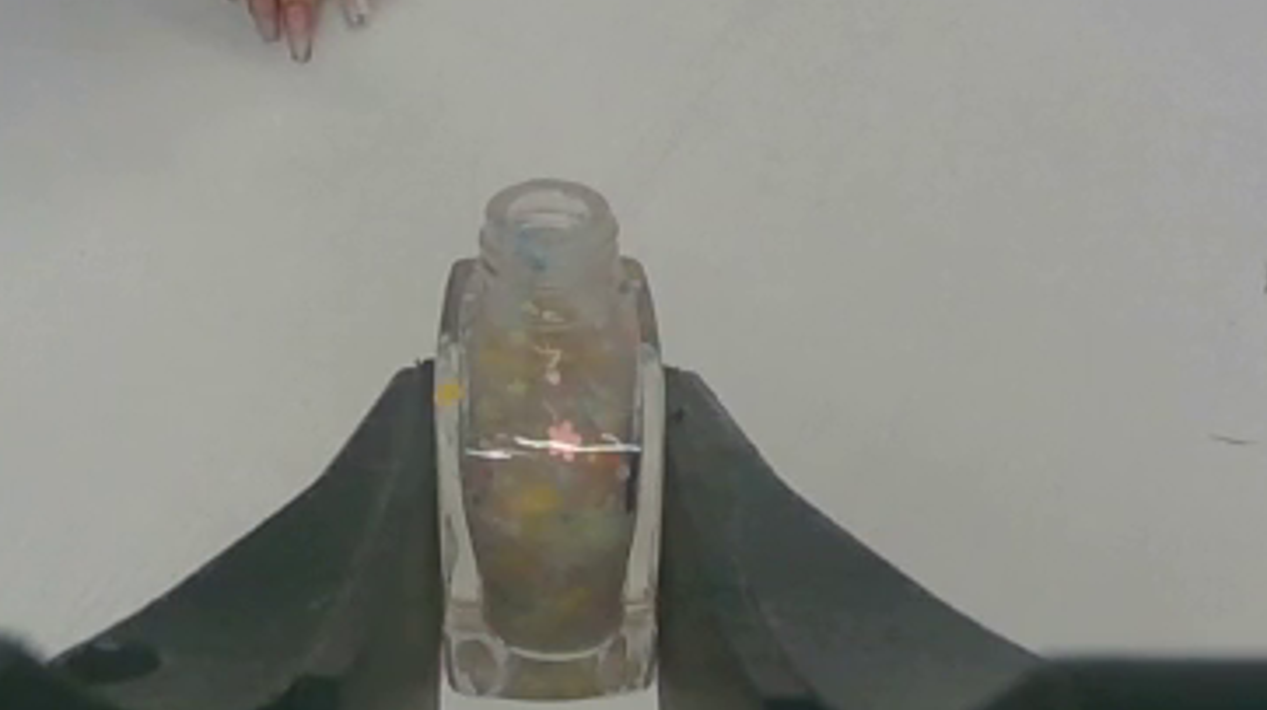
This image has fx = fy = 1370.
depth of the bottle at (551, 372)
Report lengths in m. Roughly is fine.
It's about 0.12 m away.
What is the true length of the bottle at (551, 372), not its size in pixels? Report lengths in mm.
About 48 mm.
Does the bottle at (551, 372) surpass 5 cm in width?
Nope
